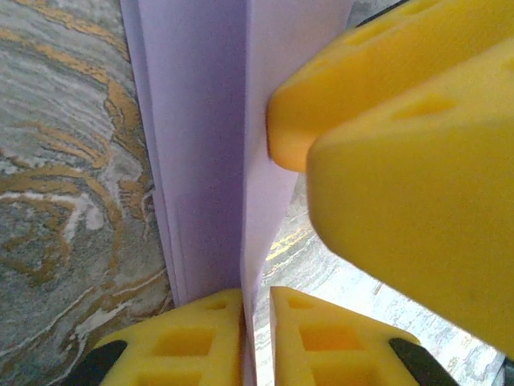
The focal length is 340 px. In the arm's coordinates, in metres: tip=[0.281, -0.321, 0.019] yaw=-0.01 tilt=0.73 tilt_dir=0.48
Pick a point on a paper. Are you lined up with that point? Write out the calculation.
Paper: pixel (218, 35)
Going straight down, the gripper lands at: (249, 302)
Offset right in the picture ≈ -0.012 m
Offset up in the picture ≈ 0.068 m
Picture right, in the arm's axes = (cos(yaw), sin(yaw)) = (cos(-0.01), sin(-0.01)) = (1.000, -0.010)
Picture up, in the arm's axes = (-sin(yaw), cos(yaw)) = (0.010, 1.000)
Move = offset right × picture right + offset up × picture up = -0.012 × (1.000, -0.010) + 0.068 × (0.010, 1.000) = (-0.011, 0.068) m
New position = tip + move = (0.281, -0.321) + (-0.011, 0.068) = (0.270, -0.253) m
Distance to move = √((-0.011)² + 0.068²) = 0.069 m
Lined up (within 0.02 m)? 0.069 ≥ 0.02, so no
